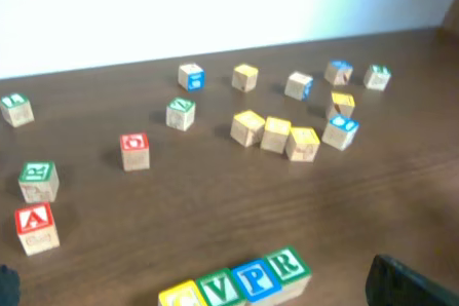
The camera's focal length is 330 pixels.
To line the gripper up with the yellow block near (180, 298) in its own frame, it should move 0.1 cm left and 12.6 cm down.
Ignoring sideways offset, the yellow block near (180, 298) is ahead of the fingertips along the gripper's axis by 10.7 cm.
